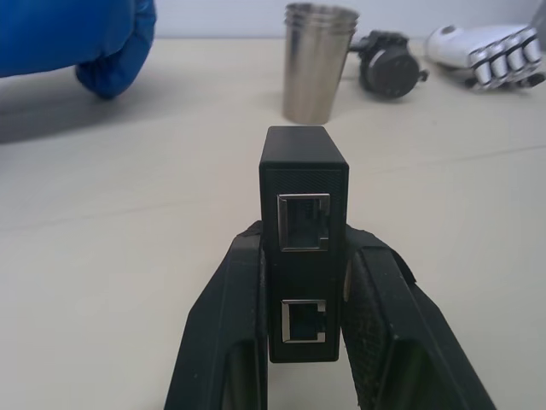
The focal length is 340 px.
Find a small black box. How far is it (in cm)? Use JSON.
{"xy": [304, 170], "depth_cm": 7.4}
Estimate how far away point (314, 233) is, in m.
0.078
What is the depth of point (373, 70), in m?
0.359
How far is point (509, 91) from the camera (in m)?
0.452
